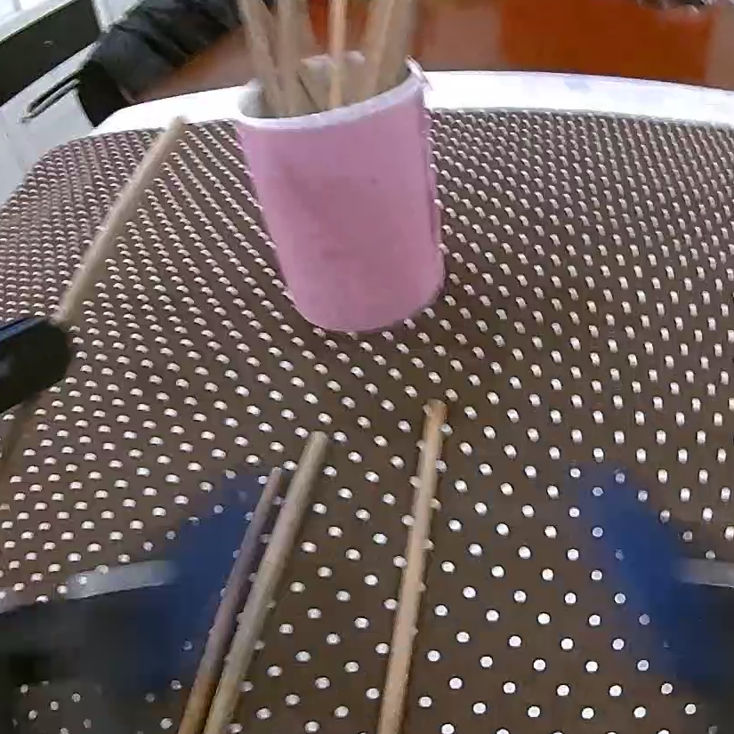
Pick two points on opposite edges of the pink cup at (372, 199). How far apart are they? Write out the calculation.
Actual size ≈ 7.4 cm
Endpoints: (263, 213), (435, 191)
Size in pixels = √((435 - 263)² + (213 - 191)²) = 173 px
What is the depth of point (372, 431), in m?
0.220
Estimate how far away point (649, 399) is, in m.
0.214
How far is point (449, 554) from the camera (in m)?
0.181
